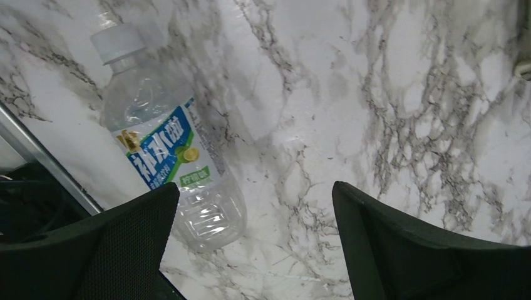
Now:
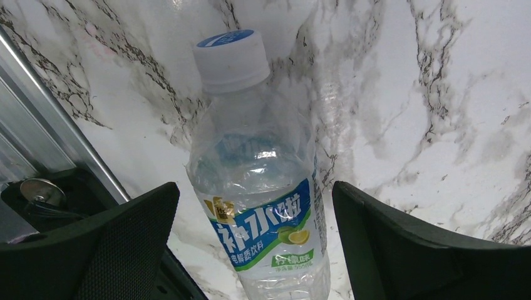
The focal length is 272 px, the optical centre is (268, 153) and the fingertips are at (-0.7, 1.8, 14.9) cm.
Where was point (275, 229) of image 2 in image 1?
[173, 151]
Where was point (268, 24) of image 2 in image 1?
[147, 24]
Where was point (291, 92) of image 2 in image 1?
[177, 69]
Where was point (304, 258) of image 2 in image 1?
[202, 174]
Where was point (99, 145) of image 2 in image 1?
[43, 137]
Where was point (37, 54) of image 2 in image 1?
out of view
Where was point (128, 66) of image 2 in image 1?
[56, 69]
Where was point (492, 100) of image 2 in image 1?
[316, 52]
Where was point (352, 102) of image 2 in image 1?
[222, 69]
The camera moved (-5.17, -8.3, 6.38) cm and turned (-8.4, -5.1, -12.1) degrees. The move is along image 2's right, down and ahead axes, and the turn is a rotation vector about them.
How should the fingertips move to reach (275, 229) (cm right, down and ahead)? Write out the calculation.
Match in image 1: (173, 151)
Lens distortion: small
Without the rotation = (173, 151) rotated by (8.4, 5.1, 12.1) degrees = (205, 94)
Shift in y = 94 − 229 = -135 px
Pixels from centre = 94 − 153 = -59 px
Depth = (focal length × move down − pixels from centre × move ahead) ÷ shift = (272 × (-8.3) − (-59) × 6.38) ÷ (-135) = (-2257.6 − (-376.42)) ÷ (-135) = -1881.18 ÷ (-135) = 13.9 cm
Right of the camera = (x − centre x) × depth ÷ focal length = (275 − 268) × 13.9 ÷ 272 = 0.4 cm
Down from the camera = (y − centre y) × depth ÷ focal length = (229 − 153) × 13.9 ÷ 272 = 3.9 cm
From the fingertips = (right, down, depth) − fingertips = (0.4, 3.9, 13.9) − (-0.7, 1.8, 14.9) = (1.1, 2.1, -1.0) cm
Between the fingers? yes
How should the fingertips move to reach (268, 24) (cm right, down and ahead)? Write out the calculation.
Match in image 1: (147, 24)
Lens distortion: small
Without the rotation = (147, 24) rotated by (8.4, 5.1, 12.1) degrees = (201, -46)
Shift in y = -46 − 24 = -70 px
Pixels from centre = -46 − 153 = -199 px
Depth = (focal length × move down − pixels from centre × move ahead) ÷ shift = (272 × (-8.3) − (-199) × 6.38) ÷ (-70) = (-2257.6 − (-1269.62)) ÷ (-70) = -987.98 ÷ (-70) = 14.1 cm
Right of the camera = (x − centre x) × depth ÷ focal length = (268 − 268) × 14.1 ÷ 272 = 0.0 cm
Down from the camera = (y − centre y) × depth ÷ focal length = (24 − 153) × 14.1 ÷ 272 = -6.7 cm
From the fingertips = (right, down, depth) − fingertips = (0.0, -6.7, 14.1) − (-0.7, 1.8, 14.9) = (0.7, -8.5, -0.8) cm
Between the fingers? no
